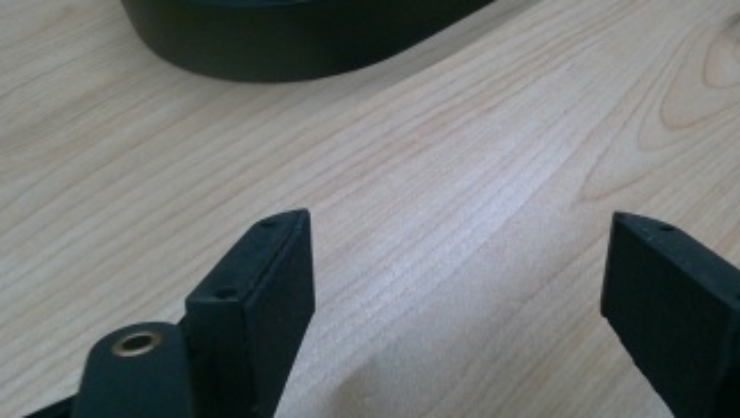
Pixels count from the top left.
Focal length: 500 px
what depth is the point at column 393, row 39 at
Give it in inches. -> Approximately 7.4 in.
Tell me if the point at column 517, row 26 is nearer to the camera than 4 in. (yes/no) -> No.
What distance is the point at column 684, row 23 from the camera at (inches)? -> Approximately 7.5 in.
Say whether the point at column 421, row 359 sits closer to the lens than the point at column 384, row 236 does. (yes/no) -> Yes.
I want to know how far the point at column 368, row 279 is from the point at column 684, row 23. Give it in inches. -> Approximately 6.6 in.
